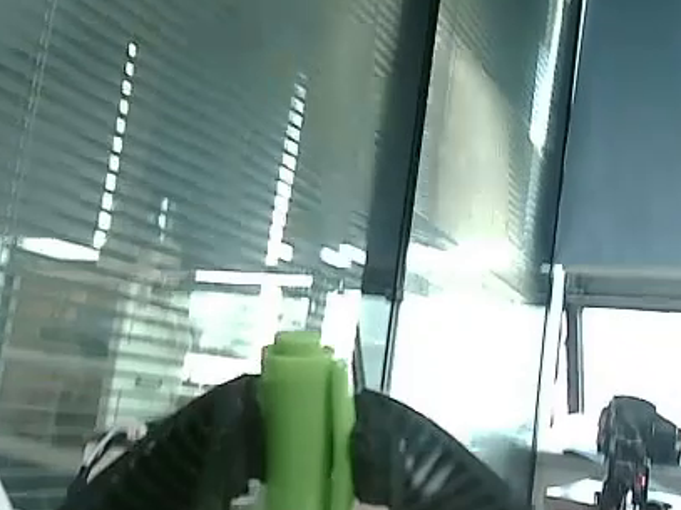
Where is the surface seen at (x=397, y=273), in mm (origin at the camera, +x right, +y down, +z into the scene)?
(106, 35, 1420)

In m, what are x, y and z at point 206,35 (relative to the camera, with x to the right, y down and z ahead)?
(-0.177, -0.289, 1.010)

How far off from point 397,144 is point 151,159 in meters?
0.599

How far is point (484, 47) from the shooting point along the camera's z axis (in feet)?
5.651

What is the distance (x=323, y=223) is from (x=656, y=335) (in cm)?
124.4

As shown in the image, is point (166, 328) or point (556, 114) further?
point (556, 114)

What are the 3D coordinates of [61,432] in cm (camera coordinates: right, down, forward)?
(-30.6, 19.4, 81.7)

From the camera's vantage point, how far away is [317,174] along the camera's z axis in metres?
1.213

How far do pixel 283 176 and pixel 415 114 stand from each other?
0.431m

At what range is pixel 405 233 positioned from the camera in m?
1.447

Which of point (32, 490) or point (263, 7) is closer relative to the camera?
point (32, 490)

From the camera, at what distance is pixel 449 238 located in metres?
1.594

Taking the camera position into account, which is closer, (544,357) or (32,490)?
(32,490)

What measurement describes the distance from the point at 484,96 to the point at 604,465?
0.902 m

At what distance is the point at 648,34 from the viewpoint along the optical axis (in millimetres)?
2106

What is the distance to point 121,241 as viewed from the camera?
0.887 metres

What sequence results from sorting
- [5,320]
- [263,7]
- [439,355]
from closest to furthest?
[5,320] → [263,7] → [439,355]

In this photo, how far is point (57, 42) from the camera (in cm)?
82.2

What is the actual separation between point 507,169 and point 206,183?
1.021 m

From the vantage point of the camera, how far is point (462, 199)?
64.74 inches

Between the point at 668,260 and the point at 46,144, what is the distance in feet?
5.365

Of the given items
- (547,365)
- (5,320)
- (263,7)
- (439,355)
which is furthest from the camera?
(547,365)

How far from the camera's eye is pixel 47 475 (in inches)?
31.63
